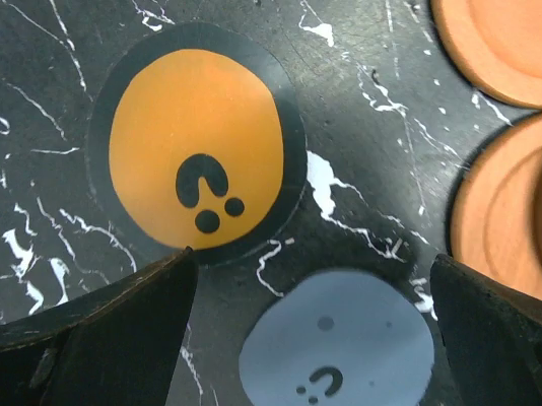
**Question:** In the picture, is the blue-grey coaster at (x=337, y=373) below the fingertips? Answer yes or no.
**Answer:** yes

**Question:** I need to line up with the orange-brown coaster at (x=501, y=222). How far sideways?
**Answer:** 2.9 in right

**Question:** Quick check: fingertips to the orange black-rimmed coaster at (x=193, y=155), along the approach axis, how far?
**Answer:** 1.2 in

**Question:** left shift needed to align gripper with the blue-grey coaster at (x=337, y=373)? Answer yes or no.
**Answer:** no

